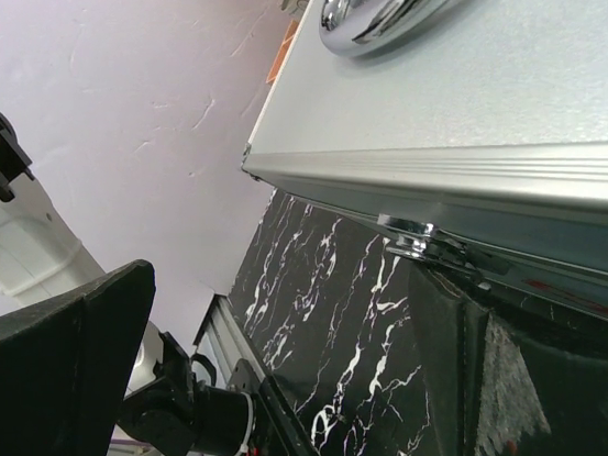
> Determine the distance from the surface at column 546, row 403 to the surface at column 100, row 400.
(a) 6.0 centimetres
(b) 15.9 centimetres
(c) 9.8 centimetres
c
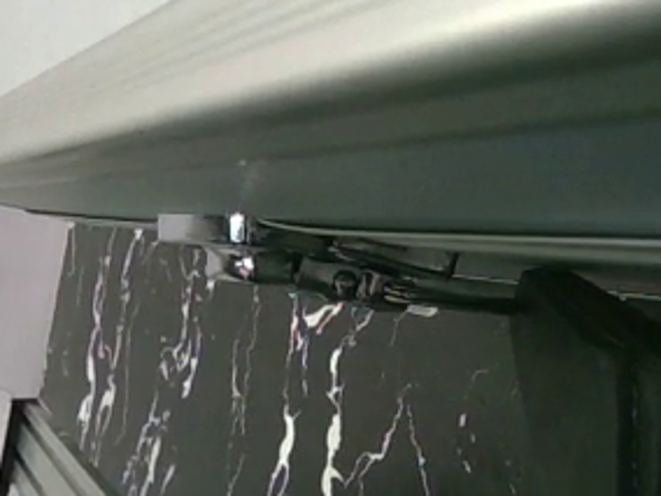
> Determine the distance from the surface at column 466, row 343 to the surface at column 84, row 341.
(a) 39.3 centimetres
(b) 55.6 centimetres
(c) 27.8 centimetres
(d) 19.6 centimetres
a
